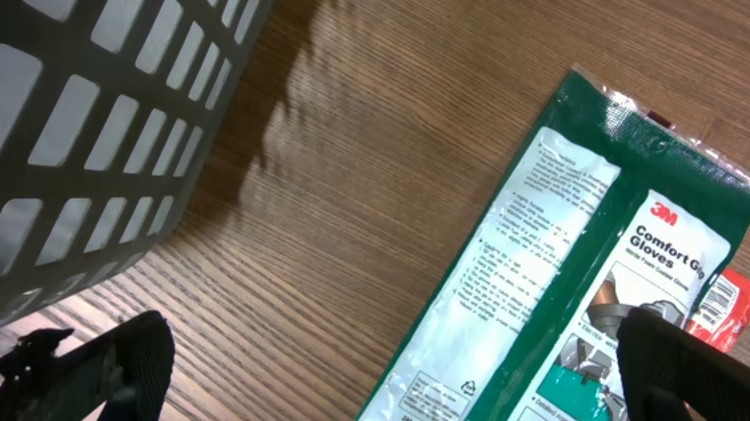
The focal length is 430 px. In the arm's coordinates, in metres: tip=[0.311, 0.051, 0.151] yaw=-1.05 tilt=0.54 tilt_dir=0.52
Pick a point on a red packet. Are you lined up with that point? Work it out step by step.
Red packet: pixel (721, 319)
Going straight down, the gripper lands at: (396, 263)
Offset right in the image: about 0.190 m
Offset up in the image: about -0.029 m
Image right, in the arm's axes = (cos(yaw), sin(yaw)) = (cos(-1.05), sin(-1.05)) = (0.498, -0.867)
Image up, in the arm's axes = (-sin(yaw), cos(yaw)) = (0.867, 0.498)
Move = offset right * image right + offset up * image up = 0.190 * (0.498, -0.867) + (-0.029) * (0.867, 0.498) = (0.069, -0.179) m
Goal = tip + move = (0.311, 0.051) + (0.069, -0.179) = (0.380, -0.128) m
Length of the move = sqrt(0.069^2 + (-0.179)^2) = 0.192 m
Lined up (within 0.02 m)? 0.192 >= 0.02, so no
